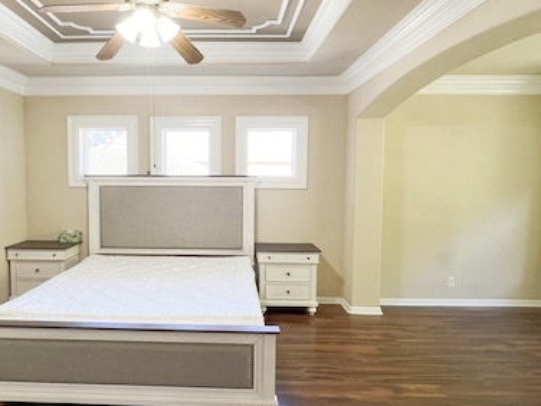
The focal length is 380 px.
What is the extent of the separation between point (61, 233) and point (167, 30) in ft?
10.4

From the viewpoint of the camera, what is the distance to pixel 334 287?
15.4 feet

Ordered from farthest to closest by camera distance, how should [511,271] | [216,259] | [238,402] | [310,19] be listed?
[511,271] > [216,259] > [310,19] > [238,402]

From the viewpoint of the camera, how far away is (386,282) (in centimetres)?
475

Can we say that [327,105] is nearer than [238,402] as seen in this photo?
No

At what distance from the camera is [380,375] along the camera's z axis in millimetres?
3129

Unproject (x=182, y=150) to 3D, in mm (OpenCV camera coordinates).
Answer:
(-1088, -634, 4418)

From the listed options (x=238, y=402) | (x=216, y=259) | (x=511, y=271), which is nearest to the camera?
(x=238, y=402)

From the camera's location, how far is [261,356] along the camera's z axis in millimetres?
2369

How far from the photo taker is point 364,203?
4.31 m

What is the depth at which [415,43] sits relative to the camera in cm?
288

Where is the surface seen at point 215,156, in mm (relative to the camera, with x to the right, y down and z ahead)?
(-691, -562, 4447)

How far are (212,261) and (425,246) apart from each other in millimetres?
2534

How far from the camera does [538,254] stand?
4.87 meters

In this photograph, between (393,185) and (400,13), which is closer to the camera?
(400,13)

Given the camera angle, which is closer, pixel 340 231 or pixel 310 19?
pixel 310 19

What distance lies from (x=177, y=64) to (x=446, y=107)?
3100mm

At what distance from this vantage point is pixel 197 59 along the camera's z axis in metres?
2.66

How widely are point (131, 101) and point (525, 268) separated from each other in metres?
5.03

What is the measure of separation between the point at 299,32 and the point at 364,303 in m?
2.93

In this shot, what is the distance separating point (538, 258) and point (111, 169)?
5145 mm

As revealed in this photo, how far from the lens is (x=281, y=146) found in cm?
456

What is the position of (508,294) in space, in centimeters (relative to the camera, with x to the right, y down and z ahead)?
(273, 106, 488)
